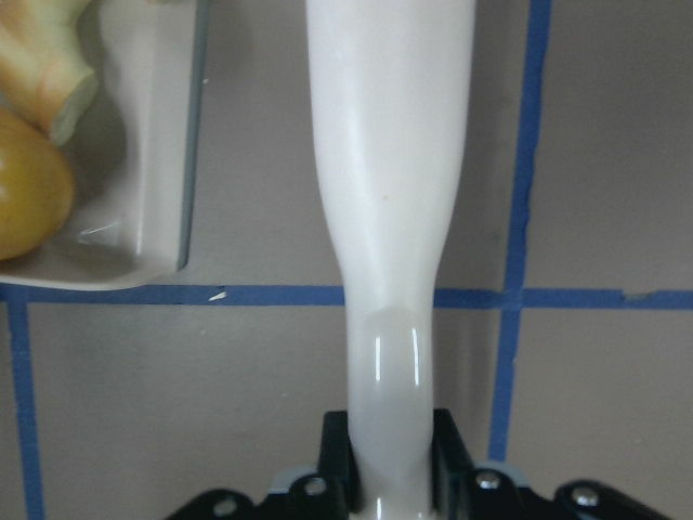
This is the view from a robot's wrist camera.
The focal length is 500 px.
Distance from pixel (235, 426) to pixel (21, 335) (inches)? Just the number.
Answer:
4.5
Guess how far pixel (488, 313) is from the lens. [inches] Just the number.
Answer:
9.7
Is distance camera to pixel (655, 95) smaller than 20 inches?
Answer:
yes
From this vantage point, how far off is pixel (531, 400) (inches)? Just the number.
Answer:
10.0
